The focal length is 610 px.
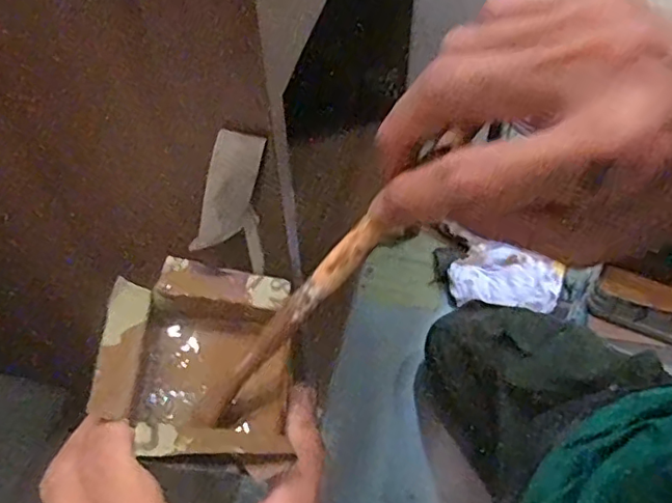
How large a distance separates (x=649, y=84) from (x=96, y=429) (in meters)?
0.208

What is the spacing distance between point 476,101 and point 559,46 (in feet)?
0.091

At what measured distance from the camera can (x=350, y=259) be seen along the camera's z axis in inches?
9.17

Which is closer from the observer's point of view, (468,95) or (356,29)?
(468,95)

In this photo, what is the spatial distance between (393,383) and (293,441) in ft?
2.068

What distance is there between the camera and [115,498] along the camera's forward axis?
0.197m

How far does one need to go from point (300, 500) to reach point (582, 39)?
18.2 cm

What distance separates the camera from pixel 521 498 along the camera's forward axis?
0.531m

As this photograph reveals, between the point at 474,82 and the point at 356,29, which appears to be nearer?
the point at 474,82

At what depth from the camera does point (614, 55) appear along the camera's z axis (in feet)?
0.558

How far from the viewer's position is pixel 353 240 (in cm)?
23.2

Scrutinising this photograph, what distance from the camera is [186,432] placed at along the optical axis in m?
0.221

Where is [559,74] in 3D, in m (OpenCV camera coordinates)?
(0.064, -0.051, 0.176)

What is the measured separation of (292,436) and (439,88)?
5.63 inches

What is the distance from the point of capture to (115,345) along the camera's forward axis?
0.784 ft

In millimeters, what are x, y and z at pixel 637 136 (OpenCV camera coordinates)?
(79, -30, 161)

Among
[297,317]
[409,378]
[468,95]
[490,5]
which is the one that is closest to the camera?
[468,95]

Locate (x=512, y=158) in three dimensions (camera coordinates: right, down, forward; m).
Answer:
(0.051, -0.027, 0.177)

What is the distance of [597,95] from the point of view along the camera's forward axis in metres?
0.169

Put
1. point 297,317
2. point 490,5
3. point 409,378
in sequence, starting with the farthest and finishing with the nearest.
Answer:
point 409,378
point 297,317
point 490,5

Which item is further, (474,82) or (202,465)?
(202,465)

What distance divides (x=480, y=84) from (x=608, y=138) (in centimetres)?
4.2

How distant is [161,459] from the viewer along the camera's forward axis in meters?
0.211
